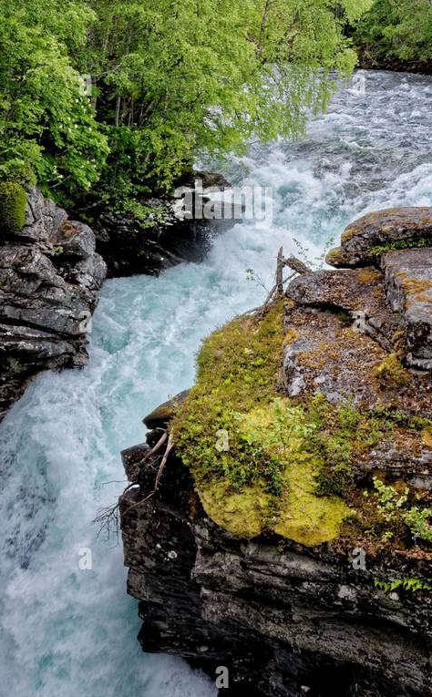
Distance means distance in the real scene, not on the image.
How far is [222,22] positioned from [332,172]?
23.9 ft

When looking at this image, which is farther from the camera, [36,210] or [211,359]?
[36,210]

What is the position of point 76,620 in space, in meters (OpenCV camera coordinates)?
(-2.18, 4.13, 10.06)

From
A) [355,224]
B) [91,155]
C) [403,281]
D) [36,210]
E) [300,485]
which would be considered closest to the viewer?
[300,485]

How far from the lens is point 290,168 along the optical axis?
2227 centimetres

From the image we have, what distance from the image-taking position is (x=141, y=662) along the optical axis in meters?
9.51

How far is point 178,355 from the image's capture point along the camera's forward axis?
13.7m

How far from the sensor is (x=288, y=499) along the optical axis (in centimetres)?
640

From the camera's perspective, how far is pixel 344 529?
6.11 meters

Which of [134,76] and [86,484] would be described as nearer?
[86,484]

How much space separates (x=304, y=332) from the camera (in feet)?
27.0

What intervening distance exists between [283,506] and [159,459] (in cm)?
205

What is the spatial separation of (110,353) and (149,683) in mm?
6489

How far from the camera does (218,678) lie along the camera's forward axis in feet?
29.4

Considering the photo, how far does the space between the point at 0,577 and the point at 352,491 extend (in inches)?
279

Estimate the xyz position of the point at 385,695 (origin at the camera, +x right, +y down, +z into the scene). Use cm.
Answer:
(181, 359, 691)

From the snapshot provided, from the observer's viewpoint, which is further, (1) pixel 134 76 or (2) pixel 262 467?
(1) pixel 134 76

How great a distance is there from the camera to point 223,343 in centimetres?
878

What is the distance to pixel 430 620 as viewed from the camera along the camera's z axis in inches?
228

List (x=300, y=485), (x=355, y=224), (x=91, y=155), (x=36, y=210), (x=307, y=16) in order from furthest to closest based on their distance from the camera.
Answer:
(x=307, y=16), (x=91, y=155), (x=36, y=210), (x=355, y=224), (x=300, y=485)

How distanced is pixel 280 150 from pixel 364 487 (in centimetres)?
2049

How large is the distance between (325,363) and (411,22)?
46.7 meters

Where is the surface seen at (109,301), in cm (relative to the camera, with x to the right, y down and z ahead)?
(-279, -130, 1542)
